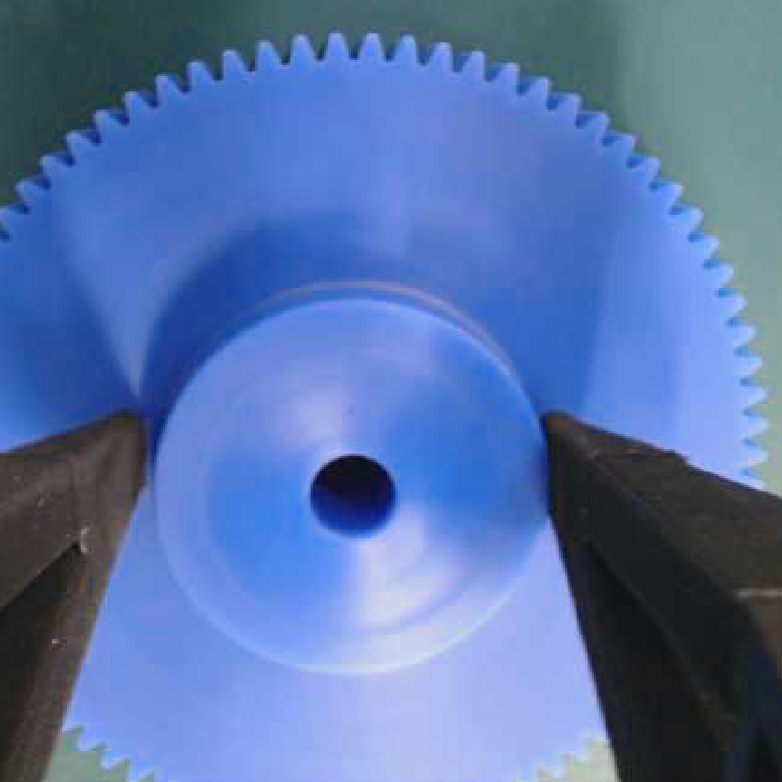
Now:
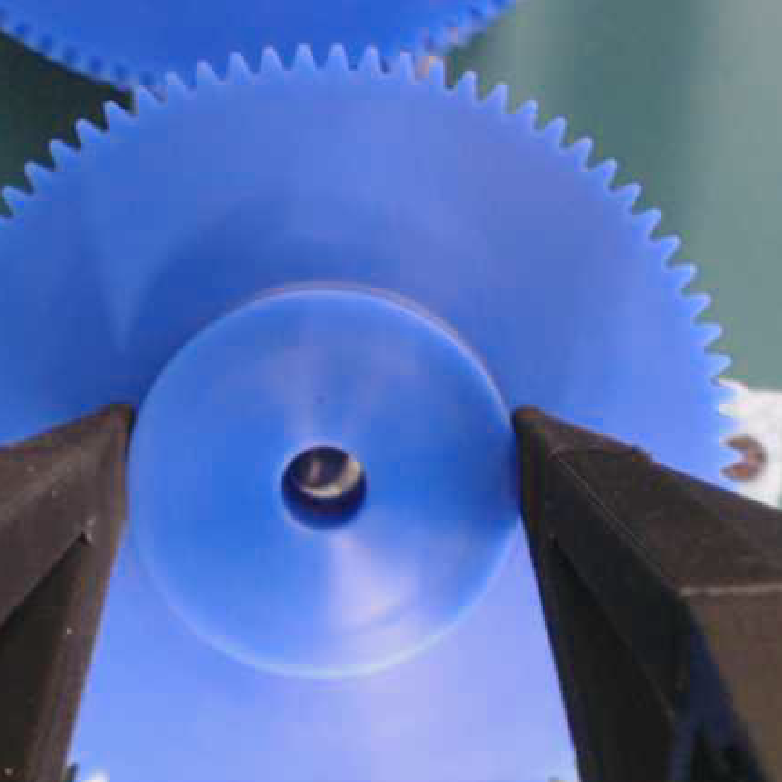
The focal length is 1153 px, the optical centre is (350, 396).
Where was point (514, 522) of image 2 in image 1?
moved
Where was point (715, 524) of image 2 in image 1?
on the gripper
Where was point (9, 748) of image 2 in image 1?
on the gripper
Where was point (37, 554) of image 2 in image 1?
on the gripper
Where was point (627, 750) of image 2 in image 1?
on the gripper
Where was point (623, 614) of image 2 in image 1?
on the gripper
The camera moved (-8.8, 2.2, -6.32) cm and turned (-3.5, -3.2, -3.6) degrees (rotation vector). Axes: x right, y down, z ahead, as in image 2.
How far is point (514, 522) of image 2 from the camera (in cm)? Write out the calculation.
In image 1: it moved, so can't triangulate
Depth ≈ 15.8 cm
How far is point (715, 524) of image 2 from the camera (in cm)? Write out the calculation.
In image 1: it moves with the camera, so can't triangulate
Depth ≈ 11.3 cm
